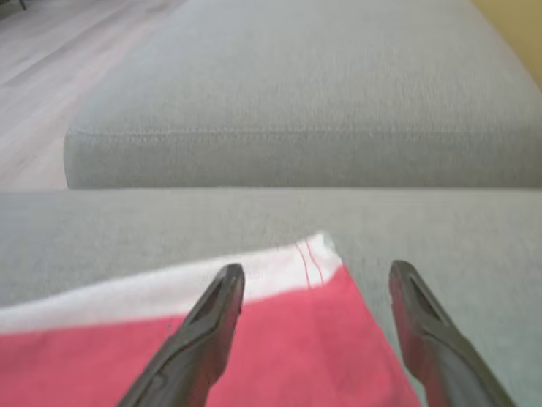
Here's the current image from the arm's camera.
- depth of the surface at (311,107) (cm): 37
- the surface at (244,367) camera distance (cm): 13
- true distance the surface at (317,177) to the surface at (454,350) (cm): 30
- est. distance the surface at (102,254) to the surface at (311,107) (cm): 25
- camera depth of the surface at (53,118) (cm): 127
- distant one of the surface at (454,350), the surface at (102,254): surface at (102,254)
